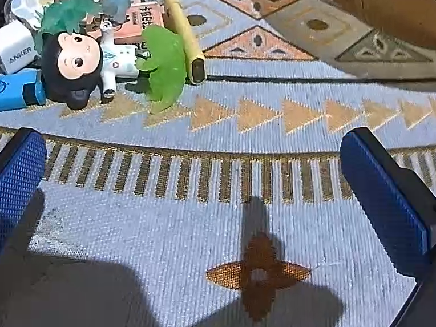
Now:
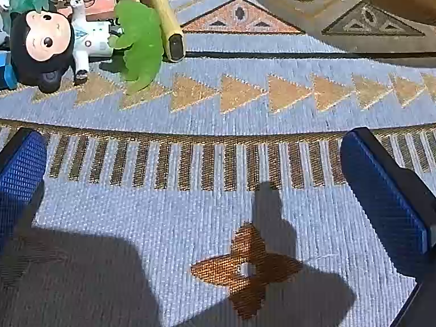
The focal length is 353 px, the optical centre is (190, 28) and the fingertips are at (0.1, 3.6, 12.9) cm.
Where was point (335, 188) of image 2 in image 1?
[343, 203]
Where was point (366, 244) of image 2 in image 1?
[371, 254]
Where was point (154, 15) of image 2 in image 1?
[179, 40]
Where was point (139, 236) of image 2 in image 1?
[159, 242]
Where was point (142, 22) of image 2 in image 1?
[167, 47]
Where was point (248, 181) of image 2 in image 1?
[262, 195]
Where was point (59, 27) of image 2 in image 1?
[89, 48]
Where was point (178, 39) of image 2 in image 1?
[200, 63]
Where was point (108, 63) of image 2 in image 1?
[134, 84]
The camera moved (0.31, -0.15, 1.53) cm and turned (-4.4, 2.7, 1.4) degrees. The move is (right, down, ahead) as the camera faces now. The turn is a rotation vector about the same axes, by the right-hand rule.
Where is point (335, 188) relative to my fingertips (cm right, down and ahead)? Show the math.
In image 1: (343, 203)
Lens distortion: too large to triangulate
Depth ~ 14.3 cm
Right of the camera ~ 6.8 cm
Down from the camera ~ 7.5 cm
From the fingertips = (right, down, depth) - fingertips = (6.8, 7.5, 14.3) - (0.1, 3.6, 12.9) = (6.7, 3.9, 1.4) cm
Would the fingertips close on that exact spot? no
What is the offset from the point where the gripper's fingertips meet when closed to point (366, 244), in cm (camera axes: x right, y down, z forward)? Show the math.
In image 1: (371, 254)
Lens distortion: too large to triangulate
Depth ~ 12.0 cm
Right of the camera ~ 7.8 cm
Down from the camera ~ 9.5 cm
From the fingertips = (right, down, depth) - fingertips = (7.8, 9.5, 12.0) - (0.1, 3.6, 12.9) = (7.7, 5.9, -0.9) cm
Would the fingertips close on that exact spot? no
